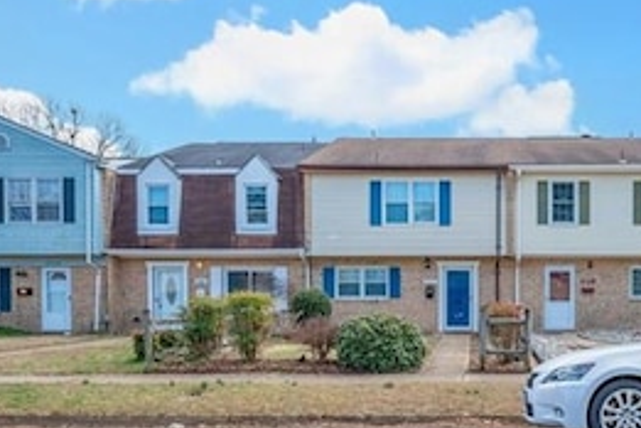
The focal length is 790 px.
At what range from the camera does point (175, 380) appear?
13.0 m

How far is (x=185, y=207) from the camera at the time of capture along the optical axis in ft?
87.5

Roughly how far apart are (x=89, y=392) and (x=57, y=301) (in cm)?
1607

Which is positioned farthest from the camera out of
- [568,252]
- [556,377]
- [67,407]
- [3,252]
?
[3,252]

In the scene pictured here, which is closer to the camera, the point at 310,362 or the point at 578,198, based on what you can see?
the point at 310,362

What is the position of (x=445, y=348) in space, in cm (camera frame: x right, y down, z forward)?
(294, 313, 1805)

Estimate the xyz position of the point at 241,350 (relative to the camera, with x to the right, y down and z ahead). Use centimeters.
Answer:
(-136, 251, 1471)

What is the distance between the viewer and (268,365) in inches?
564

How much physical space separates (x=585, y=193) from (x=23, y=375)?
16084mm

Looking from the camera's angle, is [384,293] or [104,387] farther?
[384,293]

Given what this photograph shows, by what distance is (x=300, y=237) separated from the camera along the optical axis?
25.2 metres

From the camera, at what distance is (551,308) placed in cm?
2340

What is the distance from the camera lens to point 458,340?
20.4 metres

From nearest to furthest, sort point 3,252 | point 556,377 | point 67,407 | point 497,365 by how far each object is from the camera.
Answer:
point 556,377
point 67,407
point 497,365
point 3,252

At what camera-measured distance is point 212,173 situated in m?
26.8

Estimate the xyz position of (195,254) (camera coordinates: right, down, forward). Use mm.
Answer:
(-3723, 1364, 25876)

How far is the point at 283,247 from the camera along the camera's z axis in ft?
82.2

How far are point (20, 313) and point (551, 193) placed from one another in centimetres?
1713

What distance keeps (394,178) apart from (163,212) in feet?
25.0

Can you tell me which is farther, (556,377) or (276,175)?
(276,175)

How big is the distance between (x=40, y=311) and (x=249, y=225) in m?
7.16

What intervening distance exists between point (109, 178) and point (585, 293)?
15.8 metres

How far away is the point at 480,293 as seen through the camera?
2378 centimetres
